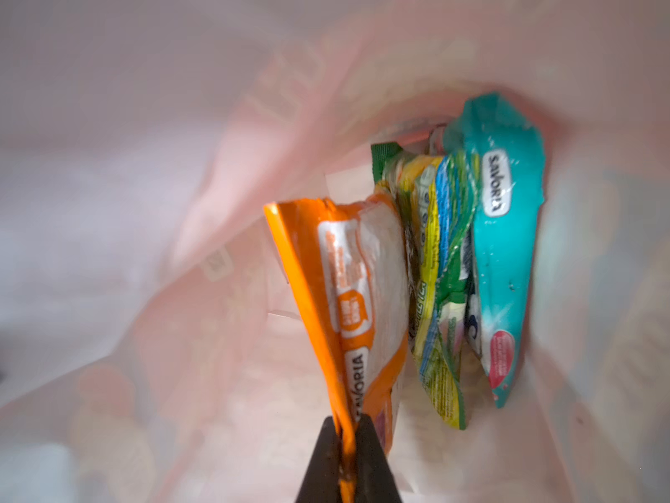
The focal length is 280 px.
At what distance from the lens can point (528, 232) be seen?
112 millimetres

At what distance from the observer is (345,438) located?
0.263 feet

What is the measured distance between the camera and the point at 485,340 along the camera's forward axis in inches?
5.15

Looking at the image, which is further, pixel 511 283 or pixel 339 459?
pixel 511 283

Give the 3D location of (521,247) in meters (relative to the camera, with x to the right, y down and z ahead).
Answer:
(0.078, -0.001, 0.114)

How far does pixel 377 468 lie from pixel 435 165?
11.0 centimetres

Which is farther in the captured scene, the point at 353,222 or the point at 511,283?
the point at 511,283

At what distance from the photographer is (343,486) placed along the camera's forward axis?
0.07 m

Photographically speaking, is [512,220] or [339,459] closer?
[339,459]

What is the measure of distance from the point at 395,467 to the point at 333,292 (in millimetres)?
144

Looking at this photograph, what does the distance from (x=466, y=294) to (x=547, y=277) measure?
0.04 m

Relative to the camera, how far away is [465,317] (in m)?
0.15

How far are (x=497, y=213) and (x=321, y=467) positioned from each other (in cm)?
10.4

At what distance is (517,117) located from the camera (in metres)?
0.11

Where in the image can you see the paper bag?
(111, 152)

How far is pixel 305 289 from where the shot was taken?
75 mm

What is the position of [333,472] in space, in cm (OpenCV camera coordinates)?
(0.0, 5.1, 6.7)

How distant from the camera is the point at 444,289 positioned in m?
0.14
